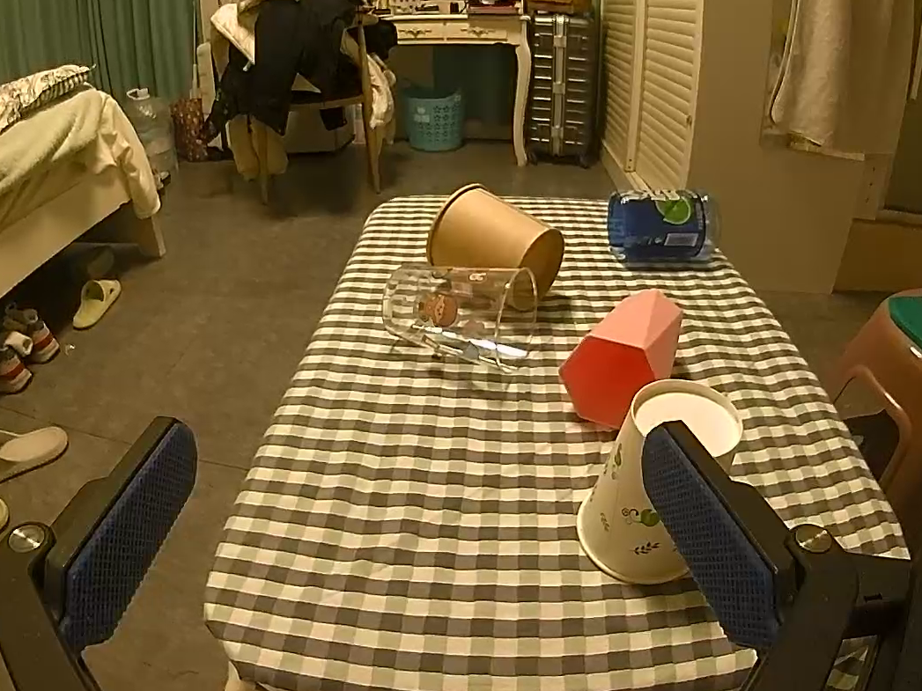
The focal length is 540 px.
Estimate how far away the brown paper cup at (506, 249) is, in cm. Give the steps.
Physical size ≈ 11.0 cm
Opposite edges: (437, 215), (555, 274)
Size in pixels = √((555 − 437)² + (274 − 215)²) = 132 px
Depth = focal length × physical size ÷ size in pixels = 540 × 11.0 ÷ 132 = 45.0 cm
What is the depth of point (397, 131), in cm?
283.7
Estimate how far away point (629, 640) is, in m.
0.186
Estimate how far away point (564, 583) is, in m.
0.218
